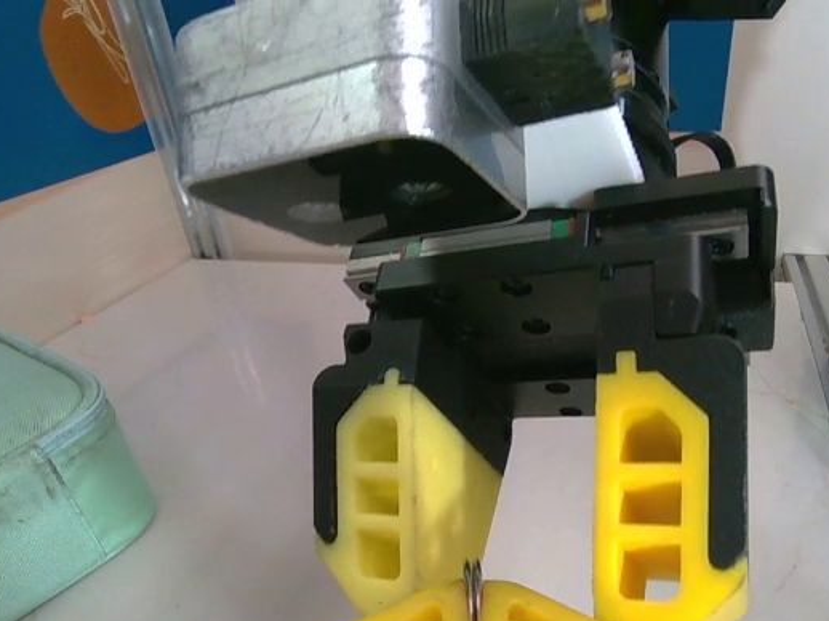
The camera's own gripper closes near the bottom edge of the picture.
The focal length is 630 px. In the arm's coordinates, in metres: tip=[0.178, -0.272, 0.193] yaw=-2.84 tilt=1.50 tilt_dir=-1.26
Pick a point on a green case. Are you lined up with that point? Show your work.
Green case: at (52, 488)
Spot straight below the gripper: below the picture
Gap right in the picture: about -0.228 m
Gap up in the picture: about 0.185 m
Picture right, in the arm's axes = (cos(yaw), sin(yaw)) = (cos(-2.84), sin(-2.84)) = (-0.955, -0.297)
Picture up, in the arm's axes = (-sin(yaw), cos(yaw)) = (0.297, -0.955)
Move = gap right * picture right + gap up * picture up = -0.228 * (-0.955, -0.297) + 0.185 * (0.297, -0.955) = (0.273, -0.109) m
Goal = tip + move = (0.178, -0.272) + (0.273, -0.109) = (0.451, -0.381) m
Length of the move = sqrt(0.273^2 + (-0.109)^2) = 0.294 m
Lined up (within 0.02 m)? 0.294 >= 0.02, so no
